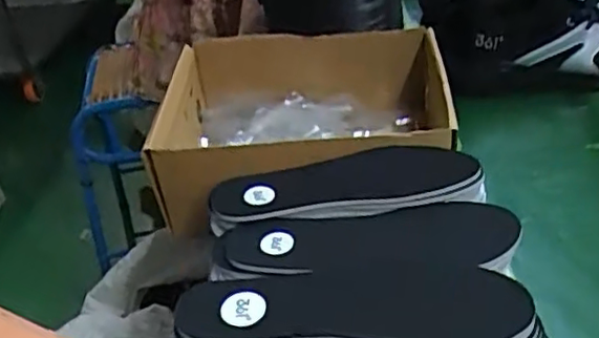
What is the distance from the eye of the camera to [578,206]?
0.662 meters

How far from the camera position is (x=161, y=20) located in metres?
1.278

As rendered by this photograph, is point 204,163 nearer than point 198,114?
Yes

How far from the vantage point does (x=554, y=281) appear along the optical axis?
1.877ft

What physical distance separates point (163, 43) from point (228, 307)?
0.961 meters

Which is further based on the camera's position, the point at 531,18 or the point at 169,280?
the point at 169,280

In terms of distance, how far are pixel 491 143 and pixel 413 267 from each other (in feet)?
1.215

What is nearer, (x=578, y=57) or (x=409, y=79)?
(x=409, y=79)

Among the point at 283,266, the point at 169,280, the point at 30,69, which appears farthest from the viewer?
the point at 30,69

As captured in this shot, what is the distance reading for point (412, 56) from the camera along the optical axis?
0.701 meters

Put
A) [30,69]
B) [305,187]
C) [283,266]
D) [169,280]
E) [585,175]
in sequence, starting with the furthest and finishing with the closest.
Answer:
1. [30,69]
2. [169,280]
3. [585,175]
4. [305,187]
5. [283,266]

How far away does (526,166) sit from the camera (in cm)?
71.0

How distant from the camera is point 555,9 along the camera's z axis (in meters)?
0.969

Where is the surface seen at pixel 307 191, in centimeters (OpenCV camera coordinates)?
(0.6, 1.7, 51.4)

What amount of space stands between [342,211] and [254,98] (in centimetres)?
28.0

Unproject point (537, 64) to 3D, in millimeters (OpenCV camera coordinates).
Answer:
(301, -132, 846)

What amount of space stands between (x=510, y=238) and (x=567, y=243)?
0.189 m

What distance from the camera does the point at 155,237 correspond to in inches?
54.63

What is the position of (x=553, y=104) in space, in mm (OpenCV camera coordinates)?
(322, -82, 846)

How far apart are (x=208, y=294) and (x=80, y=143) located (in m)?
1.059

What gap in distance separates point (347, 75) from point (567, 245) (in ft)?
0.928

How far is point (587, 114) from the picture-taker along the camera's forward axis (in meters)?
0.816

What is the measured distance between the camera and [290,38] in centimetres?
71.4
